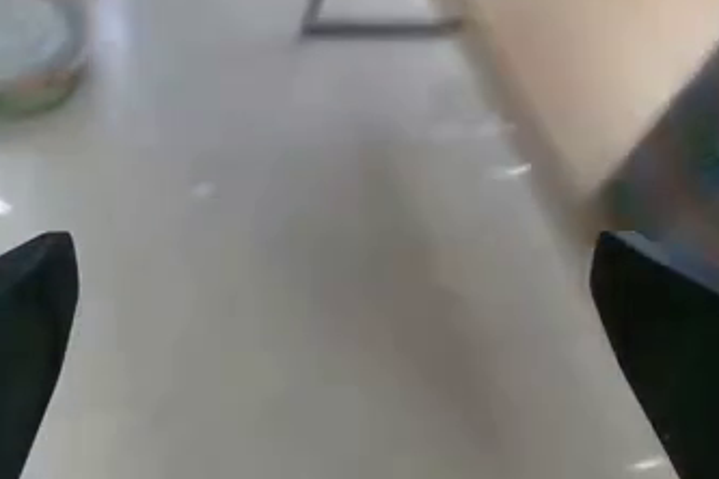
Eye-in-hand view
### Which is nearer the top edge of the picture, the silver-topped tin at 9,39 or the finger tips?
The silver-topped tin at 9,39 is nearer the top of the picture than the finger tips.

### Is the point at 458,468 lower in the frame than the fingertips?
Yes.

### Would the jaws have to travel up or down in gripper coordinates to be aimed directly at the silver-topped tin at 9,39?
For pointing at the silver-topped tin at 9,39, the required vertical shift in the end effector's frame is down.

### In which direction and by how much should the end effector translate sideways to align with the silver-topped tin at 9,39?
Relative to the jaws, the side-to-side position of the silver-topped tin at 9,39 is 170 mm left.

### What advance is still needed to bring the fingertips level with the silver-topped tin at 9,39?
The forward distance from the fingertips along the tool axis to the silver-topped tin at 9,39 is 309 mm.

